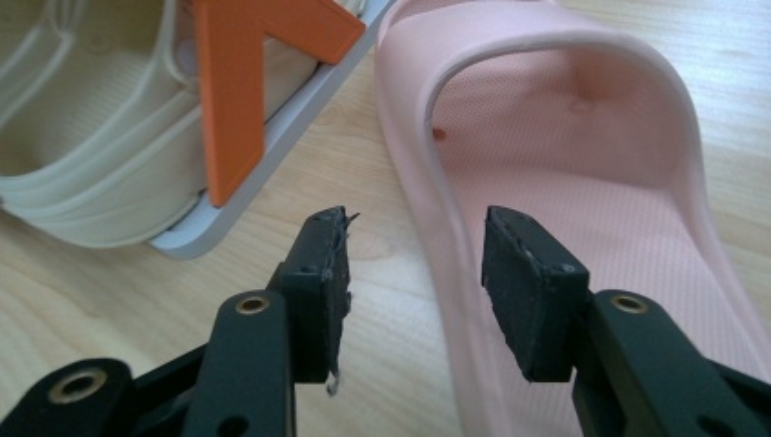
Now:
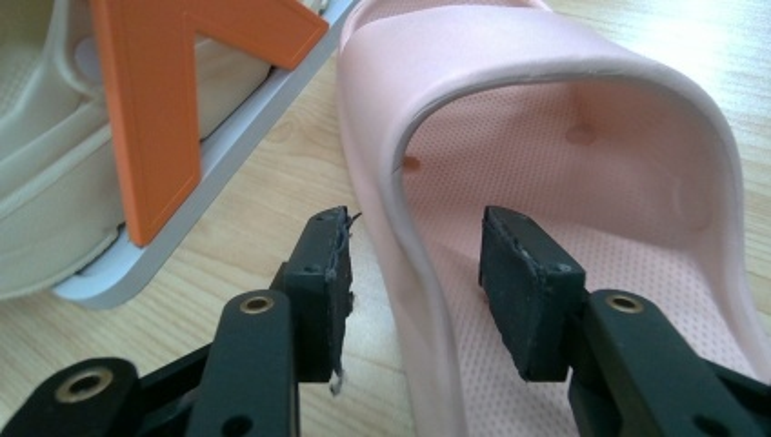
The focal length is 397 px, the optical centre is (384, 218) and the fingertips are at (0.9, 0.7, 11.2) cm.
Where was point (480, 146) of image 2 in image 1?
[496, 118]
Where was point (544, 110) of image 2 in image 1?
[550, 87]
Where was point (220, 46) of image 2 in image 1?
[281, 44]
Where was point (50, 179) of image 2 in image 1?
[156, 149]
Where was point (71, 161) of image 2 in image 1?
[171, 135]
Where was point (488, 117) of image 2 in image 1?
[502, 95]
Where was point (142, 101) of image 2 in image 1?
[226, 85]
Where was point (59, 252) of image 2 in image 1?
[156, 210]
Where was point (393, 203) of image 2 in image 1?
[430, 161]
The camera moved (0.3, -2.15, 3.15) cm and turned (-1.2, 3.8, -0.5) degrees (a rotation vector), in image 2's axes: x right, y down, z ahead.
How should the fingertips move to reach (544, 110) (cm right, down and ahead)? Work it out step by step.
In image 1: (550, 87)
Lens distortion: small
Without the rotation = (550, 87) rotated by (1.2, -3.8, 0.5) degrees = (522, 82)
Shift in y = 82 − 110 = -28 px
Pixels from centre = 82 − 218 = -136 px
Depth = (focal length × move down − pixels from centre × move ahead) ÷ shift = (397 × (-2.15) − (-136) × 3.15) ÷ (-28) = (-853.55 − (-428.4)) ÷ (-28) = -425.15 ÷ (-28) = 15.2 cm
Right of the camera = (x − centre x) × depth ÷ focal length = (544 − 384) × 15.2 ÷ 397 = 6.1 cm
Down from the camera = (y − centre y) × depth ÷ focal length = (110 − 218) × 15.2 ÷ 397 = -4.1 cm
From the fingertips = (right, down, depth) − fingertips = (6.1, -4.1, 15.2) − (0.9, 0.7, 11.2) = (5.2, -4.8, 4.0) cm
Between the fingers? no
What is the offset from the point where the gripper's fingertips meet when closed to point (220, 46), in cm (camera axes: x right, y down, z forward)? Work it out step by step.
In image 1: (281, 44)
Lens distortion: small
Without the rotation = (281, 44) rotated by (1.2, -3.8, 0.5) degrees = (253, 29)
Shift in x = 253 − 220 = 33 px
Pixels from centre = 253 − 384 = -131 px
Depth = (focal length × move right − pixels from centre × move ahead) ÷ shift = (397 × 0.3 − (-131) × 3.15) ÷ 33 = (119.1 − (-412.65)) ÷ 33 = 531.75 ÷ 33 = 16.1 cm
Right of the camera = (x − centre x) × depth ÷ focal length = (220 − 384) × 16.1 ÷ 397 = -6.7 cm
Down from the camera = (y − centre y) × depth ÷ focal length = (46 − 218) × 16.1 ÷ 397 = -7.0 cm
From the fingertips = (right, down, depth) − fingertips = (-6.7, -7.0, 16.1) − (0.9, 0.7, 11.2) = (-7.6, -7.7, 4.9) cm
Between the fingers? no
